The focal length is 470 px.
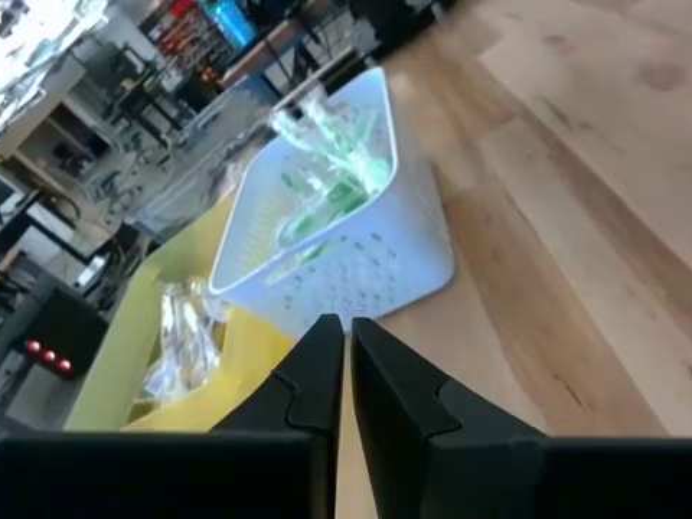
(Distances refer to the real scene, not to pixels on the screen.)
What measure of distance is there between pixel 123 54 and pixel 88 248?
6.818 ft

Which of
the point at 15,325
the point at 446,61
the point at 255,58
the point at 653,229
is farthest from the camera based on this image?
the point at 15,325

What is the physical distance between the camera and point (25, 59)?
13.833 ft

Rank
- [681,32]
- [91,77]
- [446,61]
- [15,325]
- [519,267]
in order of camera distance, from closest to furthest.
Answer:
1. [519,267]
2. [681,32]
3. [446,61]
4. [15,325]
5. [91,77]

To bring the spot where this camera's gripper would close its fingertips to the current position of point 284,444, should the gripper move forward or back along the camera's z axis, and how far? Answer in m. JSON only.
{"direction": "back", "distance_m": 0.075}

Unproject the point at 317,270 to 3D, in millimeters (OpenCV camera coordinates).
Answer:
(-17, 6, 269)

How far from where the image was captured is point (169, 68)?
16.204 feet

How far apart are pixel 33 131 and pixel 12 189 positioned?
39.85 inches

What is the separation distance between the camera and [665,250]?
21.5 centimetres

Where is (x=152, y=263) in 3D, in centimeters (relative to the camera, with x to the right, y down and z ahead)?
(-22.6, 0.4, 52.5)

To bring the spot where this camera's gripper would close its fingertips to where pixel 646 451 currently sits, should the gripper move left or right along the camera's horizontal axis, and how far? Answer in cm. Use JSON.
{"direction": "right", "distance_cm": 2.1}

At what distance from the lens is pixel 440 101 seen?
1.462 feet

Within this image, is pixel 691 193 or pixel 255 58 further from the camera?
pixel 255 58

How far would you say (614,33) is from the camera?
341 mm

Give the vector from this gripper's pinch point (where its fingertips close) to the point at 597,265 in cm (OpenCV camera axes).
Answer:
(11.7, -1.7, 12.0)

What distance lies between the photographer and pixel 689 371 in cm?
17.9

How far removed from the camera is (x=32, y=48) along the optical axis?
13.908 feet

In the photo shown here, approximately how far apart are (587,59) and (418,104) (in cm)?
16.2

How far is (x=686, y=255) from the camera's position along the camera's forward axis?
0.207m

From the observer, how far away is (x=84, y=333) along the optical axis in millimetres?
3345

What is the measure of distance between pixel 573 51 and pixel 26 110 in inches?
208.31

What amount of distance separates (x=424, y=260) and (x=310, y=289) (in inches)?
2.70

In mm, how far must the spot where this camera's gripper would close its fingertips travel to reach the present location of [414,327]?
173

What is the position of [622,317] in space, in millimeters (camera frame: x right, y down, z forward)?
(116, 25, 206)

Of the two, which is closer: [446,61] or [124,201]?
[446,61]

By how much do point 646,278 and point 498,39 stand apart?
1.058 ft

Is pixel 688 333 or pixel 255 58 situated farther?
pixel 255 58
